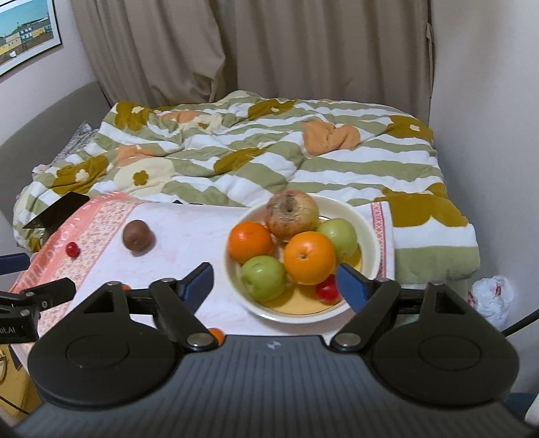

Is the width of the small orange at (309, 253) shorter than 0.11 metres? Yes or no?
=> Yes
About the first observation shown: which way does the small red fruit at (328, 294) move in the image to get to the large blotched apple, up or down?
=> Up
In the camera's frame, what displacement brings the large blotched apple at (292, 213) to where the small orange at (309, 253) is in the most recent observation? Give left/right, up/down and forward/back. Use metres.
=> Right 0.013 metres, down 0.040 metres, back 0.058 metres
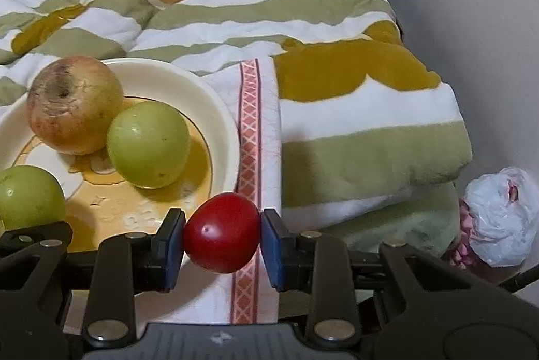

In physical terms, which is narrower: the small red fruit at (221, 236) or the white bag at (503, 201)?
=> The small red fruit
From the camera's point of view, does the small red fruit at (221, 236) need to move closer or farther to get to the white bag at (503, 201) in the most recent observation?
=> Farther
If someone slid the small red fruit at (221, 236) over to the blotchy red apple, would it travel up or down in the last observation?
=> Up
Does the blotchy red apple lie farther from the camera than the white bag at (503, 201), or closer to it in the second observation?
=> Closer
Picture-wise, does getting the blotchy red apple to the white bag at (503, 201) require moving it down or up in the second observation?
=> Down
